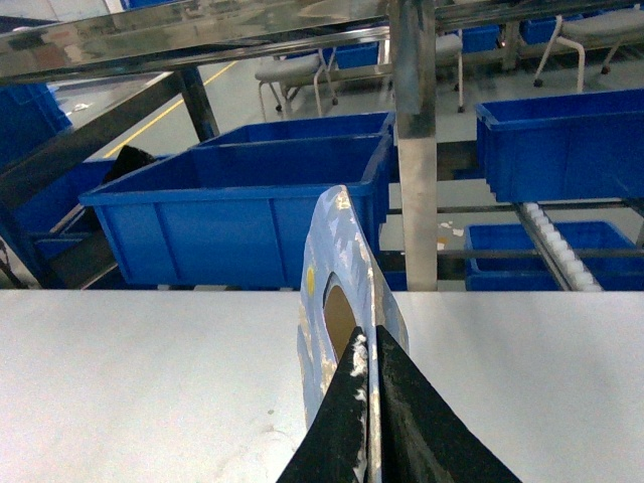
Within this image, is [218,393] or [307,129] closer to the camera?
[218,393]

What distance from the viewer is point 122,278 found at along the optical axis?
33.21 inches

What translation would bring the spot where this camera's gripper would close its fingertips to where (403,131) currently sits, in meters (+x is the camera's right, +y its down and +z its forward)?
(0.060, -0.135, 0.289)

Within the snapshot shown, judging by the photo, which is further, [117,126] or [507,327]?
[117,126]

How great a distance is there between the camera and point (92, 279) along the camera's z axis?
791 mm

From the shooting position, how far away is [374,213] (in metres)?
0.594

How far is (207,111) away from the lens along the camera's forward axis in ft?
3.935

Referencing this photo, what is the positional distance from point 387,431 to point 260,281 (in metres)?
0.572

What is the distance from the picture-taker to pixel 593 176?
77.8cm

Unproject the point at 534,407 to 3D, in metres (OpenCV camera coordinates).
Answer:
(0.184, 0.145, 0.363)

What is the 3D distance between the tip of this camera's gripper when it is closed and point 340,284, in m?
0.040

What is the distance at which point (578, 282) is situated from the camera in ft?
1.821

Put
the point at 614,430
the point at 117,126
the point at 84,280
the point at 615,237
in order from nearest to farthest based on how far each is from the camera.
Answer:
the point at 614,430
the point at 84,280
the point at 117,126
the point at 615,237

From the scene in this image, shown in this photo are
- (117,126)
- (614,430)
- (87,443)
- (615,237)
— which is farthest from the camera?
(615,237)

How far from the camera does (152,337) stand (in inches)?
20.47

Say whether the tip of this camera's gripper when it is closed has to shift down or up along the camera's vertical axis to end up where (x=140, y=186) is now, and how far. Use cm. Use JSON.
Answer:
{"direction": "up", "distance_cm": 13.6}

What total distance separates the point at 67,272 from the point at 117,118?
38.4 cm

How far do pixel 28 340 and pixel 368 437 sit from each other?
0.647m

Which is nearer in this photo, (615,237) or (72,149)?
(72,149)

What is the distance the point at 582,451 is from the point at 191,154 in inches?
34.74

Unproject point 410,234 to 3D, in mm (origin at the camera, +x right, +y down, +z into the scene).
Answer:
(89, -15, 463)

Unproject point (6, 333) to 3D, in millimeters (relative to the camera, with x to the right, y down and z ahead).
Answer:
(-463, 123, 573)

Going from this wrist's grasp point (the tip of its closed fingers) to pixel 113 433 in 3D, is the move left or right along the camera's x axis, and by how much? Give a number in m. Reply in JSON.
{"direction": "left", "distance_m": 0.235}

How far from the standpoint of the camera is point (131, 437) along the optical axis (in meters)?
0.408

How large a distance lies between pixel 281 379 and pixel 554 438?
0.855 ft

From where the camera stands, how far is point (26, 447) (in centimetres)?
41.9

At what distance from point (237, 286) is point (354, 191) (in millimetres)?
262
